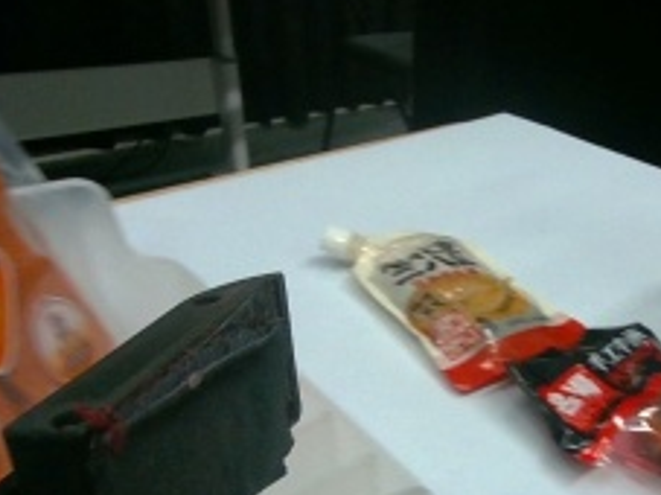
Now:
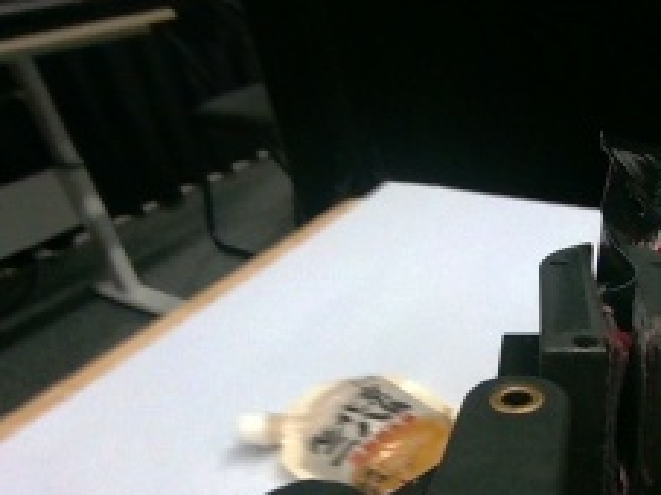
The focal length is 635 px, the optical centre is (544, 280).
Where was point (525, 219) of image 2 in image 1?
[621, 170]
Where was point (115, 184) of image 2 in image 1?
[255, 91]
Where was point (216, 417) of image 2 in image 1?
[307, 233]
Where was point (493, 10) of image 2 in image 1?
[641, 4]
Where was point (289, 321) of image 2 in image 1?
[387, 186]
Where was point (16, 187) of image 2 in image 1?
[176, 65]
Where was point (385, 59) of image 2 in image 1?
[527, 30]
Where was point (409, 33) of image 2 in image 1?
[556, 10]
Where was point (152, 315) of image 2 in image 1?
hidden
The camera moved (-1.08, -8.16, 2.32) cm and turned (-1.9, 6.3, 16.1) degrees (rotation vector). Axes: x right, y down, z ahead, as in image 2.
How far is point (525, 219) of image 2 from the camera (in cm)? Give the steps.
Same point in image 1: (621, 170)
Lens distortion: small
With the camera's turn undone = (621, 170) rotated by (1.9, -6.3, -16.1) degrees = (516, 142)
Disparity in y = 142 − 219 = -77 px
Pixels from centre = 142 − 280 = -138 px
Depth = (focal length × move down − pixels from centre × move ahead) / disparity = (635 × (-8.16) − (-138) × 2.32) / (-77) = (-5181.6 − (-320.16)) / (-77) = -4861.44 / (-77) = 63.1 cm
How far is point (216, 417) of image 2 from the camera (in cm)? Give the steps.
Same point in image 1: (307, 233)
Lens distortion: small
With the camera's turn undone = (307, 233) rotated by (1.9, -6.3, -16.1) degrees = (217, 290)
Disparity in y = 290 − 417 = -127 px
Pixels from centre = 290 − 280 = 10 px
Depth = (focal length × move down − pixels from centre × move ahead) / disparity = (635 × (-8.16) − 10 × 2.32) / (-127) = (-5181.6 − 23.2) / (-127) = -5204.8 / (-127) = 41.0 cm
